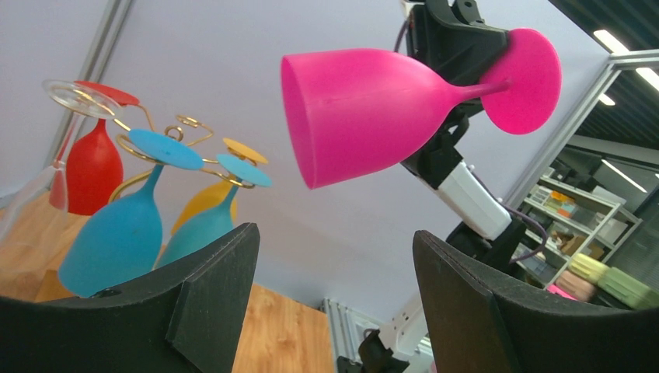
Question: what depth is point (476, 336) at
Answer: Approximately 3 in

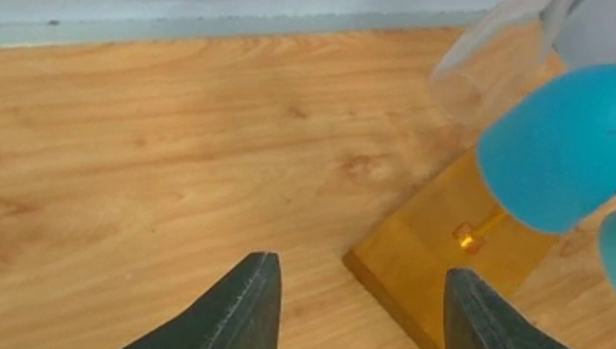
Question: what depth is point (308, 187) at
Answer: Approximately 25 in

